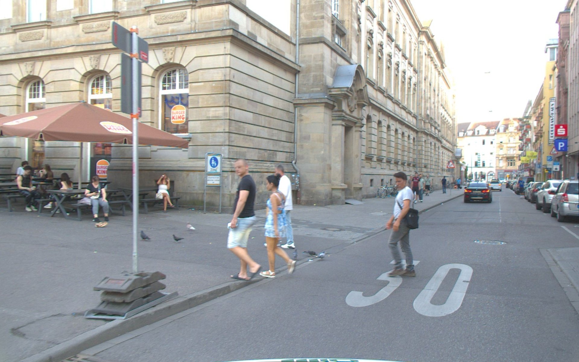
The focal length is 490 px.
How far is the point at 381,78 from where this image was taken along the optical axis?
38037 millimetres

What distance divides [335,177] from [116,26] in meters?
19.8

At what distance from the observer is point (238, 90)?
18658 millimetres

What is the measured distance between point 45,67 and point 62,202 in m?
10.1

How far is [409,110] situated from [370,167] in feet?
53.7

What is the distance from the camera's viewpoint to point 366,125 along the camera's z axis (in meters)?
33.4

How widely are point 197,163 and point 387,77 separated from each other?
24922 mm

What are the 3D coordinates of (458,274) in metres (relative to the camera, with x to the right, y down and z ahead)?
(2.74, 1.53, 8.12)

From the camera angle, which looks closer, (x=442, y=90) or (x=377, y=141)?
(x=377, y=141)

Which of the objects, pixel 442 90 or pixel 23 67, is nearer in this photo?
pixel 23 67

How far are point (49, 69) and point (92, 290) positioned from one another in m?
18.4

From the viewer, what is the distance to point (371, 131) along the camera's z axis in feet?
115

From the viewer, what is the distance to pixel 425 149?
57.2 metres

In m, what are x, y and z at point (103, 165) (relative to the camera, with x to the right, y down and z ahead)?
(-8.24, -0.50, 21.08)

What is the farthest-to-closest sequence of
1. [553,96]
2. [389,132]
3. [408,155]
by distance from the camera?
[553,96], [408,155], [389,132]

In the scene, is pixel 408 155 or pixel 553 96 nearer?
pixel 408 155

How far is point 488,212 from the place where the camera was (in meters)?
22.9

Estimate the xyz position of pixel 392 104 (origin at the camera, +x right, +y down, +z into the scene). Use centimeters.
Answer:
(852, -601, 4202)

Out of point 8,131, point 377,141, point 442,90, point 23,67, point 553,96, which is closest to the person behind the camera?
point 8,131

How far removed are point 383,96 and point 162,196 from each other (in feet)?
84.6

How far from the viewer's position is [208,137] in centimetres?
1850

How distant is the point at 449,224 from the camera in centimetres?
1745

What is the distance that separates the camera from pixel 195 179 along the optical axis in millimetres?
18409
